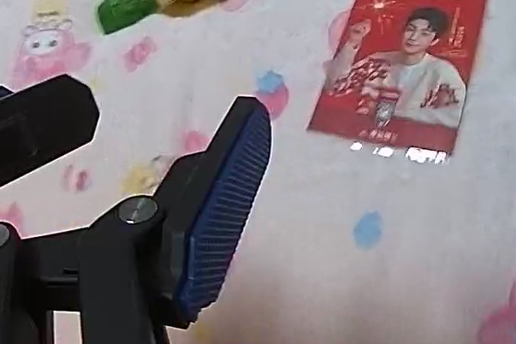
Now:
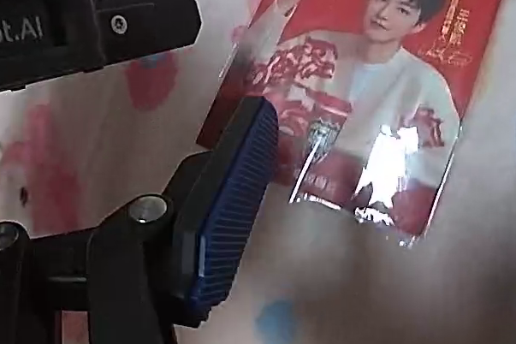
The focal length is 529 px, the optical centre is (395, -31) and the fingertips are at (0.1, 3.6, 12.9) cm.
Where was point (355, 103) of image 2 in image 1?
[402, 88]
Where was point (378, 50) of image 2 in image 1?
[413, 58]
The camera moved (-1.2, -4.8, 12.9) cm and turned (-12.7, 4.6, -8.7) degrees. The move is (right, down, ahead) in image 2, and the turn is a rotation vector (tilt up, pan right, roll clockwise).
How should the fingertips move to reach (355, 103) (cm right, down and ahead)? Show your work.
Match in image 1: (402, 88)
Lens distortion: small
With the camera's turn undone = (402, 88) rotated by (12.7, -4.6, 8.7) degrees = (351, -34)
Shift in y = -34 - 103 = -137 px
Pixels from centre = -34 - (-31) = -3 px
Depth = (focal length * move down - pixels from centre * move ahead) / shift = (529 * (-4.8) - (-3) * 12.9) / (-137) = (-2539.2 - (-38.7)) / (-137) = -2500.5 / (-137) = 18.3 cm
Right of the camera = (x - centre x) * depth / focal length = (355 - 395) * 18.3 / 529 = -1.4 cm
Down from the camera = (y - centre y) * depth / focal length = (103 - (-31)) * 18.3 / 529 = 4.6 cm
From the fingertips = (right, down, depth) - fingertips = (-1.4, 4.6, 18.3) - (0.1, 3.6, 12.9) = (-1.5, 1.0, 5.4) cm
If I closed now, would that point be between the fingertips? no
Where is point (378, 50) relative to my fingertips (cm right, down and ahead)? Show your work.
Match in image 1: (413, 58)
Lens distortion: small
With the camera's turn undone = (413, 58) rotated by (12.7, -4.6, 8.7) degrees = (366, -61)
Shift in y = -61 - 50 = -111 px
Pixels from centre = -61 - (-31) = -30 px
Depth = (focal length * move down - pixels from centre * move ahead) / shift = (529 * (-4.8) - (-30) * 12.9) / (-111) = (-2539.2 - (-387)) / (-111) = -2152.2 / (-111) = 19.4 cm
Right of the camera = (x - centre x) * depth / focal length = (378 - 395) * 19.4 / 529 = -0.6 cm
Down from the camera = (y - centre y) * depth / focal length = (50 - (-31)) * 19.4 / 529 = 3.0 cm
From the fingertips = (right, down, depth) - fingertips = (-0.6, 3.0, 19.4) - (0.1, 3.6, 12.9) = (-0.7, -0.6, 6.5) cm
If I closed now, would that point be between the fingertips? no
